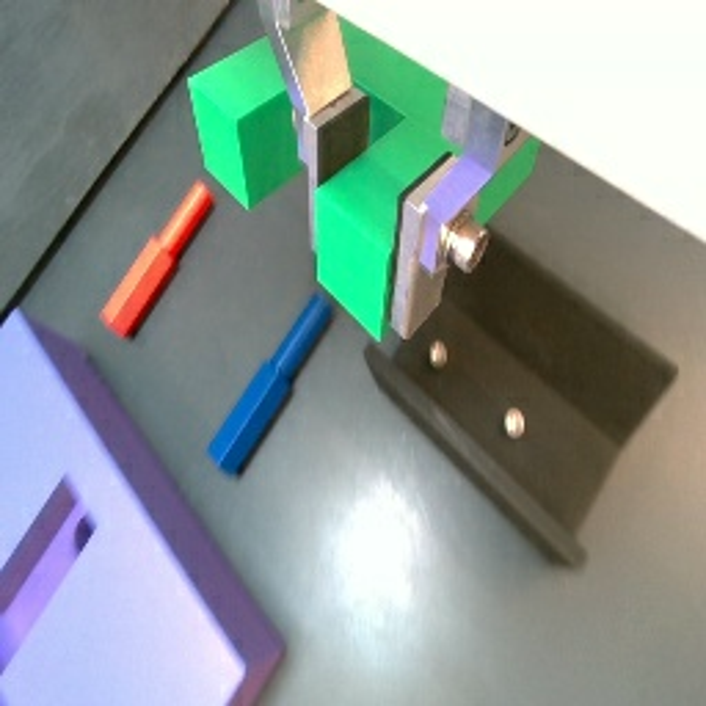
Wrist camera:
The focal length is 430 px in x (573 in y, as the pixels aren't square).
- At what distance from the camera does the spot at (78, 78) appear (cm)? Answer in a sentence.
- It's about 34.0 cm away.
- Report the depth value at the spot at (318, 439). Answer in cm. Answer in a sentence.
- It's about 26.6 cm away.
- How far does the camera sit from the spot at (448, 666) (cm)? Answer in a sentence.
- It's about 22.1 cm away.
